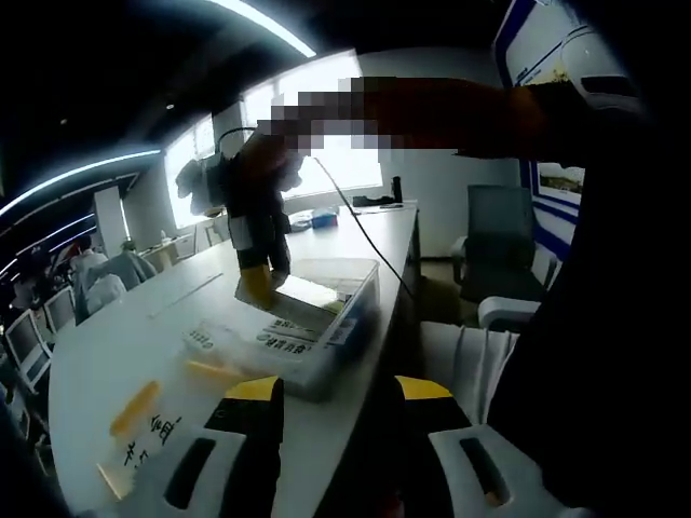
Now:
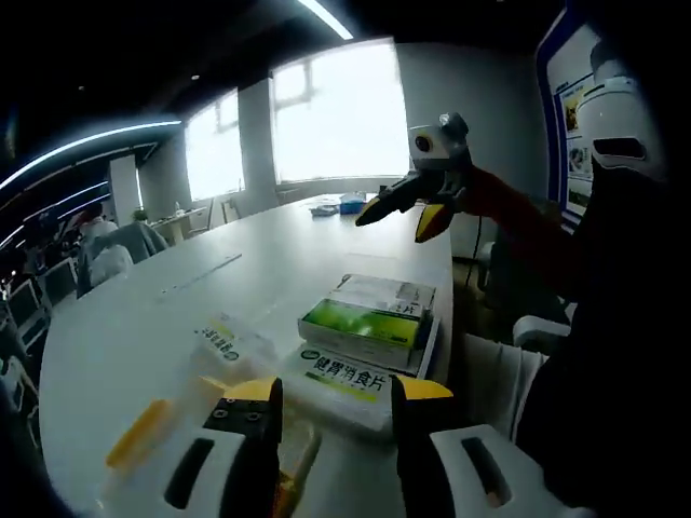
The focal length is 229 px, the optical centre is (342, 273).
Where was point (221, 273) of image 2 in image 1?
[205, 290]
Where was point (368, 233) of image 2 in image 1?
[338, 241]
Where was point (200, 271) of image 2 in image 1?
[186, 290]
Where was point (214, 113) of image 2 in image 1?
[191, 140]
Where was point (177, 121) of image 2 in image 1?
[157, 150]
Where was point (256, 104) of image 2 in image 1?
[229, 127]
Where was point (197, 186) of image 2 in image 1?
[180, 213]
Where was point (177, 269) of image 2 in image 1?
[167, 290]
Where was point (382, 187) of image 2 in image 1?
[355, 197]
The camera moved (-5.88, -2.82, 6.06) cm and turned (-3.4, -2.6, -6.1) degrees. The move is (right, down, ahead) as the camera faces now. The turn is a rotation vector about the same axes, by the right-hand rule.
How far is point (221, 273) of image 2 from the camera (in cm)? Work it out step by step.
In image 1: (205, 290)
Lens distortion: too large to triangulate
Estimated depth: about 52.3 cm
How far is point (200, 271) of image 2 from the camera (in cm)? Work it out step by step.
In image 1: (186, 290)
Lens distortion: too large to triangulate
Estimated depth: about 55.3 cm
